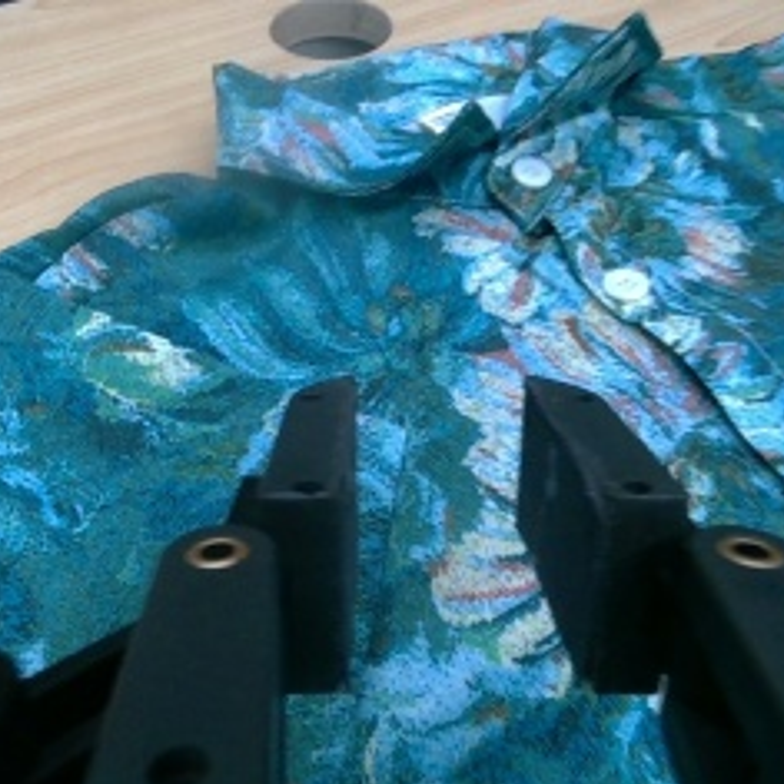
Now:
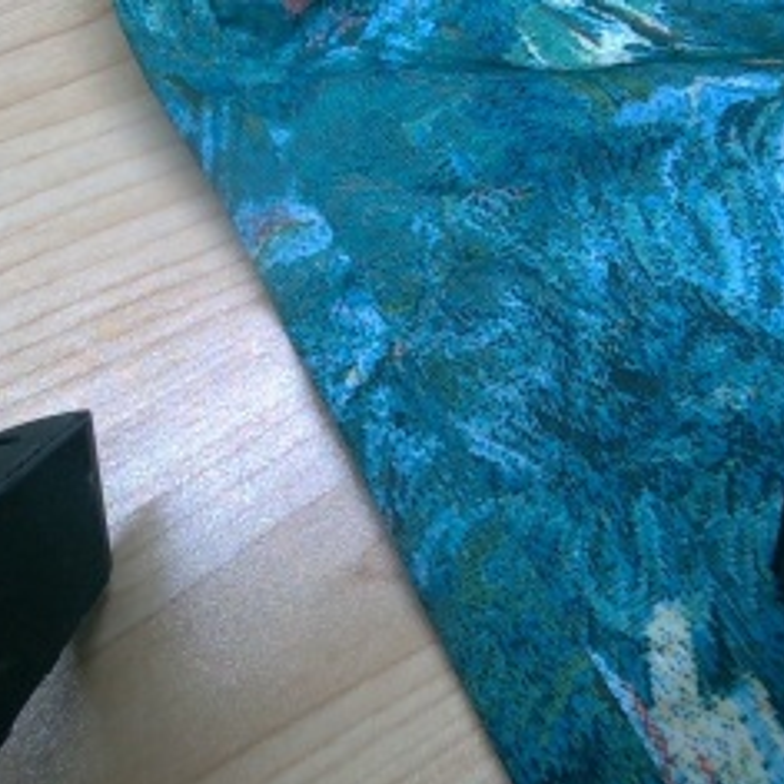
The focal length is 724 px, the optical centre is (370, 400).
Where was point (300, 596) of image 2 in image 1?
out of view
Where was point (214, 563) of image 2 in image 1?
out of view
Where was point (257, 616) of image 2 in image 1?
out of view
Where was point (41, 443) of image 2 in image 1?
on the gripper
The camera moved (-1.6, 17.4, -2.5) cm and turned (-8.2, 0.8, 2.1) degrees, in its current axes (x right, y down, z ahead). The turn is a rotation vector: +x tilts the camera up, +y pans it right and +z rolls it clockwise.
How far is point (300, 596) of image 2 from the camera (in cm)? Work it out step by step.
In image 1: out of view, so can't triangulate
Estimated depth ≈ 9.8 cm
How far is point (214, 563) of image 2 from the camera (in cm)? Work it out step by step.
In image 1: out of view, so can't triangulate
Estimated depth ≈ 10.0 cm
